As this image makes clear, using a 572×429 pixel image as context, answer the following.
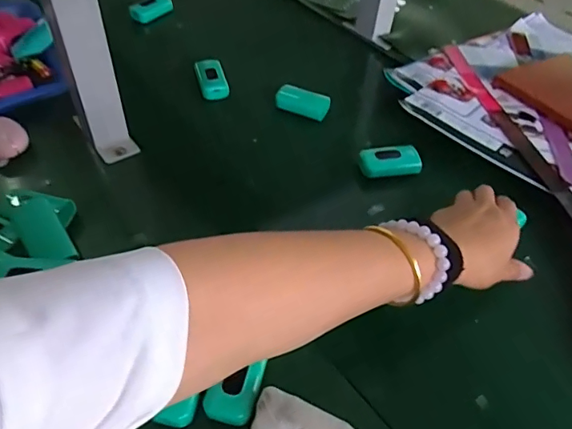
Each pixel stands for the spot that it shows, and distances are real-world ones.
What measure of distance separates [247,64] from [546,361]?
0.622 meters

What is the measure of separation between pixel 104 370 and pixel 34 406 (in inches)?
1.09

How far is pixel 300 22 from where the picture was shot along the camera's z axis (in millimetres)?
787

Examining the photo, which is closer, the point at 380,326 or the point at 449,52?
the point at 380,326

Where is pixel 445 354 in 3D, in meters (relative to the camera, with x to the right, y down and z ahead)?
(0.148, 0.130, 0.446)

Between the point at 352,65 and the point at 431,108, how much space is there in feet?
0.785

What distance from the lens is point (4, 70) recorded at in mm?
609

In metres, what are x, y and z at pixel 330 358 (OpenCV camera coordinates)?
(0.042, 0.137, 0.459)

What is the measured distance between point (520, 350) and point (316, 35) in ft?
1.888

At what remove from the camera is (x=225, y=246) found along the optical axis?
10.07 inches

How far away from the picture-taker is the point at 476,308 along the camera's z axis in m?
0.443

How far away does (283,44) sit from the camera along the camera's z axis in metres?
0.798

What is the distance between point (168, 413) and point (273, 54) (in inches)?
24.61

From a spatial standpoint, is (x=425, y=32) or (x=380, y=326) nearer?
(x=380, y=326)

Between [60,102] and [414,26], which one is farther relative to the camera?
[414,26]

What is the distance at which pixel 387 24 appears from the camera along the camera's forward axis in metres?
0.732

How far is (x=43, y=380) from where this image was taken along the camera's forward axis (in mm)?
184

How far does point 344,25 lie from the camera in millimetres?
762

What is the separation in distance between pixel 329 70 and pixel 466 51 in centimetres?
21.6

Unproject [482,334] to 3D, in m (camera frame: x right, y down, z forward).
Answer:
(0.180, 0.109, 0.439)

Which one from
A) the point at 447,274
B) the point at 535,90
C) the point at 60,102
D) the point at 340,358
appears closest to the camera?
the point at 447,274

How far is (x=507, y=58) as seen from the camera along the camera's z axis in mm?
720

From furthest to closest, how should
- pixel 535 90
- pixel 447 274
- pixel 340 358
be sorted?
pixel 535 90, pixel 340 358, pixel 447 274
